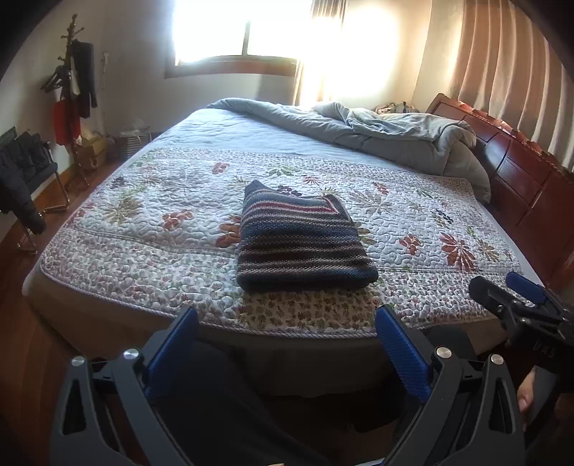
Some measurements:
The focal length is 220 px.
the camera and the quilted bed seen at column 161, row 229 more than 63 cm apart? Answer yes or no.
No.

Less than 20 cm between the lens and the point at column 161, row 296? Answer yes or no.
No.

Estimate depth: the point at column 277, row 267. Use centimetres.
Approximately 36.9 cm.

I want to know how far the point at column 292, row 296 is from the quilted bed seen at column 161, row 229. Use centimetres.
Approximately 32.3 cm.

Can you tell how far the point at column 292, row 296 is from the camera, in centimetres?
Approximately 37.9 cm.

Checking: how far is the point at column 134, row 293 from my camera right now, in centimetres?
Approximately 31.9 cm.

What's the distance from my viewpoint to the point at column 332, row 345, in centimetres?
Approximately 34.7 cm.

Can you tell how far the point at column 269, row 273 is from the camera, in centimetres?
Approximately 35.6 cm.

